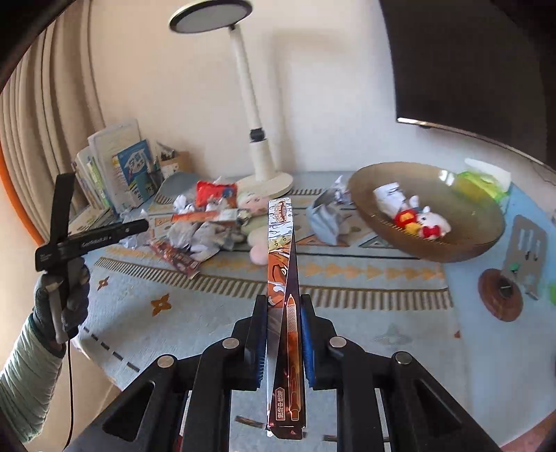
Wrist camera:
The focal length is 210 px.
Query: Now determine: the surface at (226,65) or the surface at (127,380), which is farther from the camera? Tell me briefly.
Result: The surface at (226,65) is further.
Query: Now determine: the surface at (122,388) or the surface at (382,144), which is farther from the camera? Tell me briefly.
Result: The surface at (382,144) is further.
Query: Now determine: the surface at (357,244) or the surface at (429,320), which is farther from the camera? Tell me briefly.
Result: The surface at (357,244) is further.
